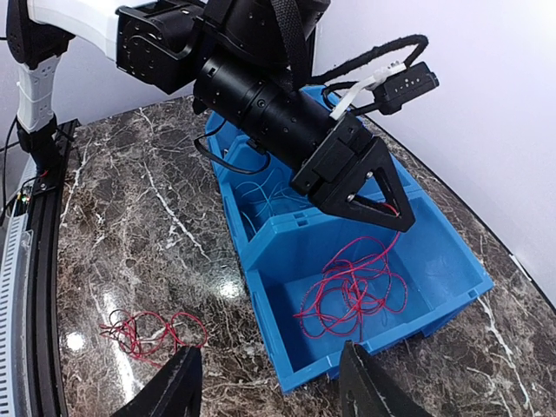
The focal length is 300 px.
Query: Which is closer: the point at (193, 216), the point at (440, 295)? Answer in JSON.
Result: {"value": "point at (440, 295)"}
Query: Say the depth of the point at (102, 206). I need it in mm. Roughly is fine. Answer in JSON.
Result: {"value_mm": 469}
Query: Would you say the point at (277, 74) or the point at (313, 383) is farther from the camera? Answer in JSON.
Result: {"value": "point at (313, 383)"}
Query: Distance from camera to the point at (93, 355): does it exceed 500mm? Answer in JSON.
Result: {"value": false}
Query: How far back from the lens is the point at (459, 342)? I need it in mm. Roughly is fine. Answer in JSON.
Result: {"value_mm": 314}
Query: Please compute the straight-line distance between the point at (459, 342) and the point at (193, 216). I need it in mm. Roughly is fine. Answer in JSON.
Result: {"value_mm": 431}
